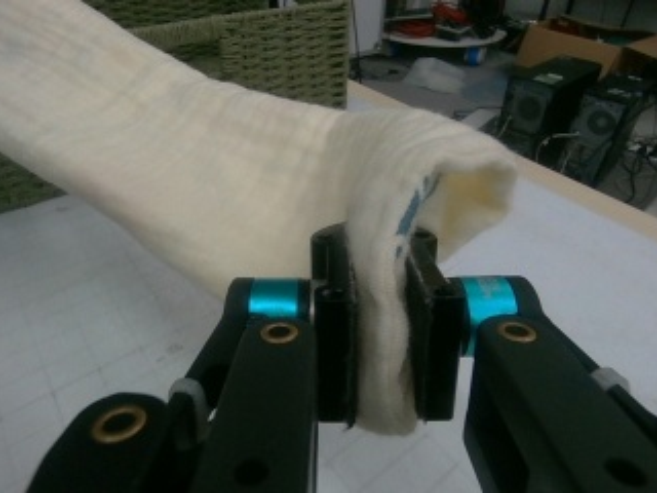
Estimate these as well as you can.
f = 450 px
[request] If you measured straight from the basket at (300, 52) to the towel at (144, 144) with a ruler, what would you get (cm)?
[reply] about 32.5 centimeters
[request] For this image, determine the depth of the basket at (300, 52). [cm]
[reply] about 45.5 centimeters
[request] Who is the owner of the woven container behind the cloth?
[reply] The photo does not allow me to tell who owns it.
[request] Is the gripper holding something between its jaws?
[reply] Yes, it is.
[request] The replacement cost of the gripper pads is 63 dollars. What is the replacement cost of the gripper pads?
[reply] 63 dollars.
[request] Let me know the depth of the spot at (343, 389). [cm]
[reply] about 7.9 centimeters
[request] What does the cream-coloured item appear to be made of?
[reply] It appears to be made of a soft, knitted or woven textile.
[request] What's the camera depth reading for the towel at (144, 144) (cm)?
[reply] about 17.5 centimeters
